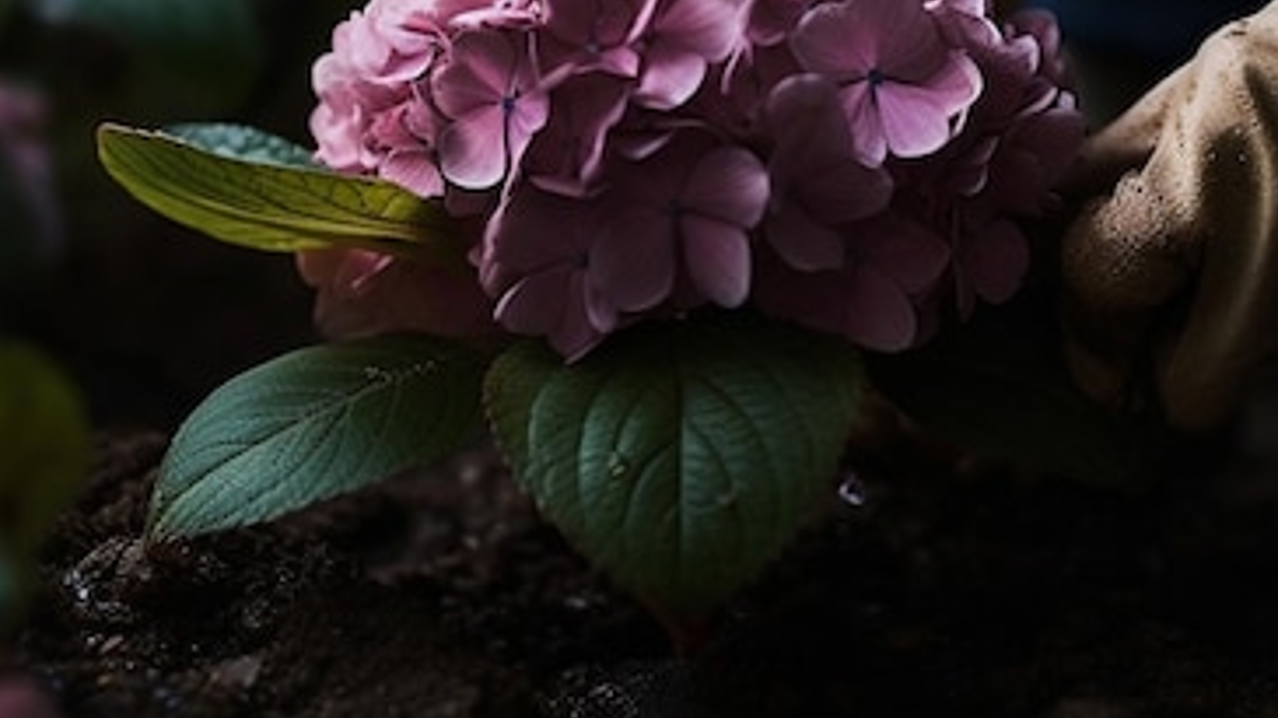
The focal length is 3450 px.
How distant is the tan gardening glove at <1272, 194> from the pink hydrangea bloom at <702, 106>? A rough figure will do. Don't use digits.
One hundred sixty millimetres

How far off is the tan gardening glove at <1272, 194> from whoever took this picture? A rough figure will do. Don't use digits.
Nine hundred forty-five millimetres

